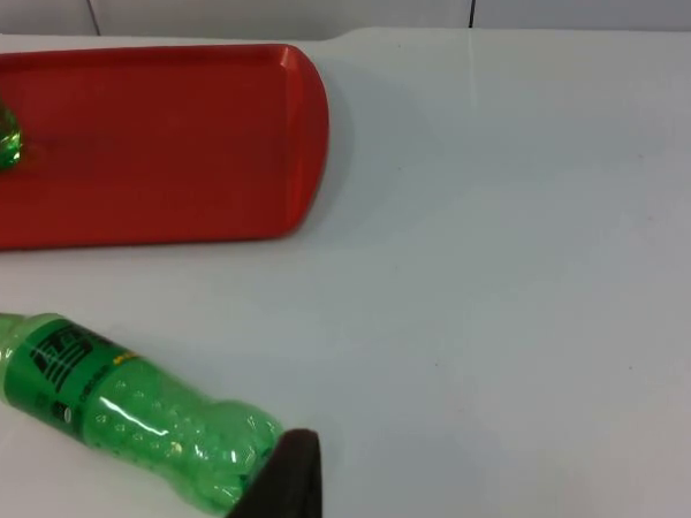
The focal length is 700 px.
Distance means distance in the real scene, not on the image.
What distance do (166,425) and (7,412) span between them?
0.438ft

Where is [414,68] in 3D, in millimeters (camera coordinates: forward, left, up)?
(691, -67, 185)

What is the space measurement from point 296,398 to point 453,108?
0.329m

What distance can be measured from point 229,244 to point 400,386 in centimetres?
17.8

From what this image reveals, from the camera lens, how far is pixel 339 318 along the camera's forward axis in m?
0.488

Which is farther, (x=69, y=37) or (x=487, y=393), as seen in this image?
(x=69, y=37)

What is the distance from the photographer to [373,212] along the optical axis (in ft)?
1.828

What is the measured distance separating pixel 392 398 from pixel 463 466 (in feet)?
0.201

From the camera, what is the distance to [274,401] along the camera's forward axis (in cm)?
44.4

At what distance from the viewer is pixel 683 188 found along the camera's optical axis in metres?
0.568

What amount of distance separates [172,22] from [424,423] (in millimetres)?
536

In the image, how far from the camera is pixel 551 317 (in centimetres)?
48.4

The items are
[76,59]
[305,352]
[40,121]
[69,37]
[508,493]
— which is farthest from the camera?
[69,37]

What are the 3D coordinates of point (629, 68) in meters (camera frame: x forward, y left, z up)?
(0.682, -0.271, 0.182)

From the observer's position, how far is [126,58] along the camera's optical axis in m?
0.698

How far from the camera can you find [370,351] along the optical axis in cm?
46.8

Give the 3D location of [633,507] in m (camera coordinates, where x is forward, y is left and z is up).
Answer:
(0.393, -0.162, -0.140)

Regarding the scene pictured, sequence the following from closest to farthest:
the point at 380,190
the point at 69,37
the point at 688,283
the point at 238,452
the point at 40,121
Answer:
the point at 238,452
the point at 688,283
the point at 380,190
the point at 40,121
the point at 69,37

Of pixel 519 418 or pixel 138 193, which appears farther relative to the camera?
pixel 138 193

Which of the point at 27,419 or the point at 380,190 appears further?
the point at 380,190

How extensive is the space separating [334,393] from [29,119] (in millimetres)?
400

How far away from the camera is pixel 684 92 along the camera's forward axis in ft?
2.148

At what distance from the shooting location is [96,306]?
50.0 cm
